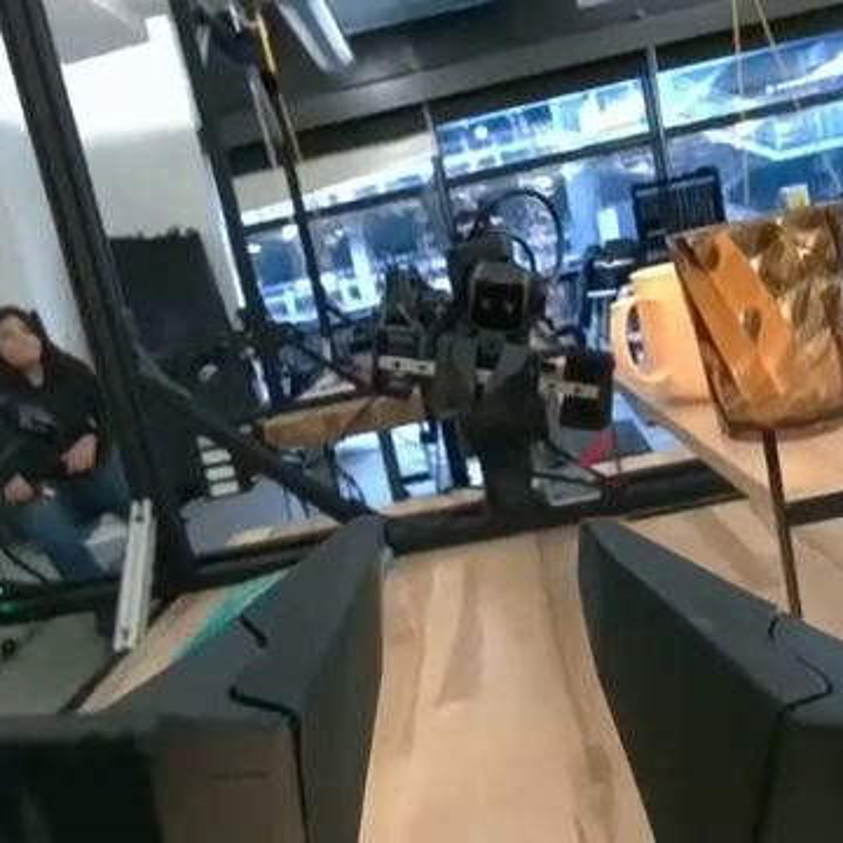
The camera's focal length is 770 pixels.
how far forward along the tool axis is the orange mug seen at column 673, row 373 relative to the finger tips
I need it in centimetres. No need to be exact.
39 cm or so.

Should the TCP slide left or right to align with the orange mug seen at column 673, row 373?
Confirmed: right.

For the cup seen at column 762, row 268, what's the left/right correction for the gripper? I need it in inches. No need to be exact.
From here, 6 in right.

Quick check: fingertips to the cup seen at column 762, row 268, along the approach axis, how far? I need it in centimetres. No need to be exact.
I'd say 29 cm.

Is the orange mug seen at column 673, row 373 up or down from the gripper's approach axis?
Move down.

